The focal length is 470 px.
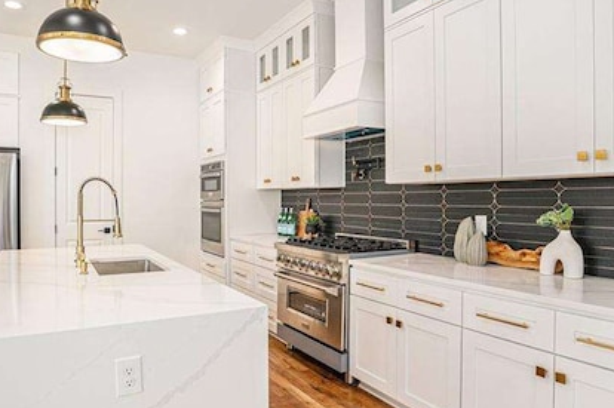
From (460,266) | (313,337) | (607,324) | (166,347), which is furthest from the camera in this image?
(313,337)

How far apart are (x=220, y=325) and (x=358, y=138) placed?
262cm

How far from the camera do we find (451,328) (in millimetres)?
2358

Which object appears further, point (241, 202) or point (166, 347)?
point (241, 202)

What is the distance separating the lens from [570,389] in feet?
6.15

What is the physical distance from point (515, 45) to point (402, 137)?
0.86 m

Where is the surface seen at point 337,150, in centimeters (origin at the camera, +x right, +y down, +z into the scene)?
(26, -47, 410)

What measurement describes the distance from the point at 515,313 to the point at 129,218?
4.33 metres

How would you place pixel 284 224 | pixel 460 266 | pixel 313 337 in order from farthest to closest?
pixel 284 224
pixel 313 337
pixel 460 266

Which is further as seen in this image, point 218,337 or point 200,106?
point 200,106

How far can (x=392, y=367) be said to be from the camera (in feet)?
9.02

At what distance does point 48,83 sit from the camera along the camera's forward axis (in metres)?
4.75

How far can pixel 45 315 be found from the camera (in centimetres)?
148

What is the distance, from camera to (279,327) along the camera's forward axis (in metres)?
3.91

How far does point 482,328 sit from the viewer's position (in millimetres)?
2206

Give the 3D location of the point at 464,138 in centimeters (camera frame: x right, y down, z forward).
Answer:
(87, -37, 261)

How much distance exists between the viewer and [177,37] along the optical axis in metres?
4.76

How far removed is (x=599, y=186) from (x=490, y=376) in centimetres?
108

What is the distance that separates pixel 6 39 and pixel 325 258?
403cm

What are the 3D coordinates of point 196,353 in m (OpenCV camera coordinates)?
(-0.36, 0.49, 1.53)

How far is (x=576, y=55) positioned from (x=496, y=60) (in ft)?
1.32

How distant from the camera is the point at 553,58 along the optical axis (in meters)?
2.20

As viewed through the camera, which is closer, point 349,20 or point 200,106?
point 349,20
